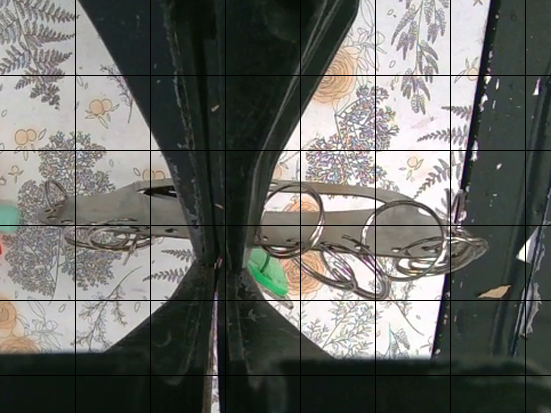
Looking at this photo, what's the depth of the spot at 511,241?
Close to 39.0 centimetres.
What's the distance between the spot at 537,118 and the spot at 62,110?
The distance is about 34.3 centimetres.
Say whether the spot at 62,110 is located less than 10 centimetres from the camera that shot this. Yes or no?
No.
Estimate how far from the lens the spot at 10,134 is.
Depth: 33.9 centimetres.
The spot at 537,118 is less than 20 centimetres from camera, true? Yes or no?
No.
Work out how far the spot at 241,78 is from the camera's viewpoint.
Approximately 8.5 centimetres.
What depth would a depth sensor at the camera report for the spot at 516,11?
35.2 centimetres.
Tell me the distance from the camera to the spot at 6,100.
Its depth is about 33.4 centimetres.
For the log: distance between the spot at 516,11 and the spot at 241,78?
It comes to 33.6 centimetres.
